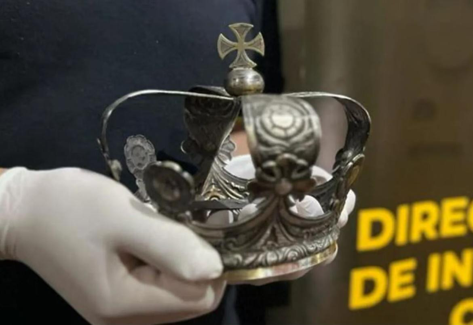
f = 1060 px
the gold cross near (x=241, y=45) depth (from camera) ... 69.5 cm
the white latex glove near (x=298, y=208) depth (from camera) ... 70.5 cm
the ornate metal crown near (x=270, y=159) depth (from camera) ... 57.9 cm
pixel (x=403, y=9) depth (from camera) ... 99.0 cm
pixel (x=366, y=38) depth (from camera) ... 97.8 cm
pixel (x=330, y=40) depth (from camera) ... 97.3 cm
